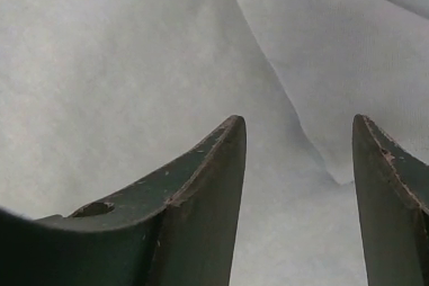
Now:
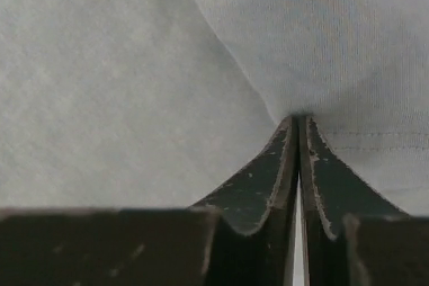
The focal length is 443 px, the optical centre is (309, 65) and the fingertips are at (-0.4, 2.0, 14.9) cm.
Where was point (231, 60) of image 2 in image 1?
[273, 75]
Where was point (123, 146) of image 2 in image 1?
[186, 142]
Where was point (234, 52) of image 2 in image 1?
[277, 68]
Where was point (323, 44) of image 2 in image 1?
[346, 60]
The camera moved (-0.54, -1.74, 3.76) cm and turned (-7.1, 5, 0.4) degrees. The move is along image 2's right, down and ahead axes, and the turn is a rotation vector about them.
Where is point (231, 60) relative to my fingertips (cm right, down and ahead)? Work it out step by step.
Match in image 1: (273, 75)
Lens distortion: small
With the camera's turn undone = (273, 75) rotated by (7.1, -5, -0.4) degrees = (233, 20)
Shift in y = 20 - 60 = -40 px
Pixels from centre = 20 - 65 = -45 px
Depth = (focal length * move down - pixels from centre * move ahead) / shift = (443 * (-1.74) - (-45) * 3.76) / (-40) = (-770.82 - (-169.2)) / (-40) = -601.62 / (-40) = 15.0 cm
Right of the camera = (x - centre x) * depth / focal length = (231 - 309) * 15.0 / 443 = -2.6 cm
Down from the camera = (y - centre y) * depth / focal length = (60 - 65) * 15.0 / 443 = -0.2 cm
From the fingertips = (right, down, depth) - fingertips = (-2.6, -0.2, 15.0) - (-0.4, 2.0, 14.9) = (-2.2, -2.2, 0.1) cm
Between the fingers? no
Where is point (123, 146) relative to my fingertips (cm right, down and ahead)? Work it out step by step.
Match in image 1: (186, 142)
Lens distortion: small
With the camera's turn undone = (186, 142) rotated by (7.1, -5, -0.4) degrees = (146, 89)
Shift in y = 89 - 146 = -57 px
Pixels from centre = 89 - 65 = 24 px
Depth = (focal length * move down - pixels from centre * move ahead) / shift = (443 * (-1.74) - 24 * 3.76) / (-57) = (-770.82 - 90.24) / (-57) = -861.06 / (-57) = 15.1 cm
Right of the camera = (x - centre x) * depth / focal length = (123 - 309) * 15.1 / 443 = -6.3 cm
Down from the camera = (y - centre y) * depth / focal length = (146 - 65) * 15.1 / 443 = 2.8 cm
From the fingertips = (right, down, depth) - fingertips = (-6.3, 2.8, 15.1) - (-0.4, 2.0, 14.9) = (-5.9, 0.8, 0.2) cm
Between the fingers? no
